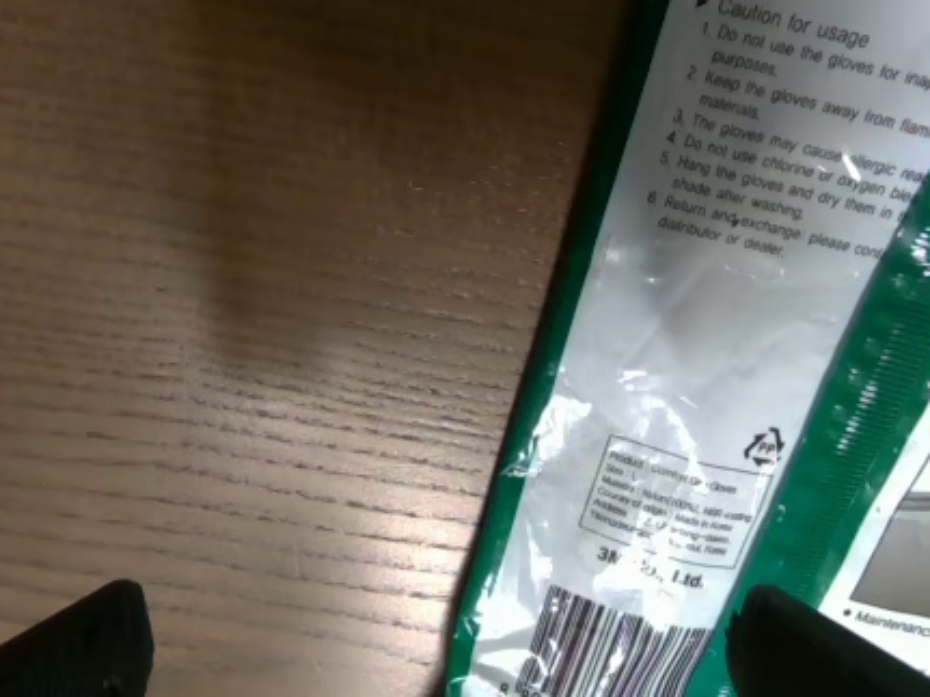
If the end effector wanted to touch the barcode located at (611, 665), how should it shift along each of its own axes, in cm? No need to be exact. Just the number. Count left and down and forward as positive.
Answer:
(-4, +5, +4)
